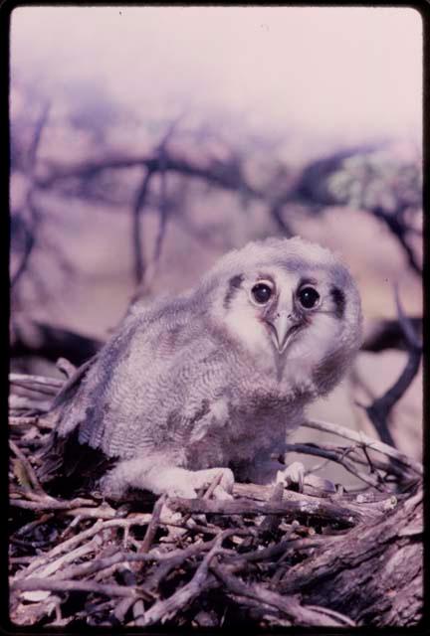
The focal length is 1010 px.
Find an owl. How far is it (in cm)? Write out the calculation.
Position in the image: (211, 374)
Edge pixels: (47, 478), (351, 278)
Apparent span = sqrt((351 - 47)^2 + (478 - 278)^2) = 364 px
Actual span ≈ 38.0 cm
Depth = focal length * actual span / apparent span = 1010 * 38.0 / 364 = 105.4 cm
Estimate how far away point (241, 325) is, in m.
1.024
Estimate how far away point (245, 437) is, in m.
1.080
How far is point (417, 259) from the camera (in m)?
1.060
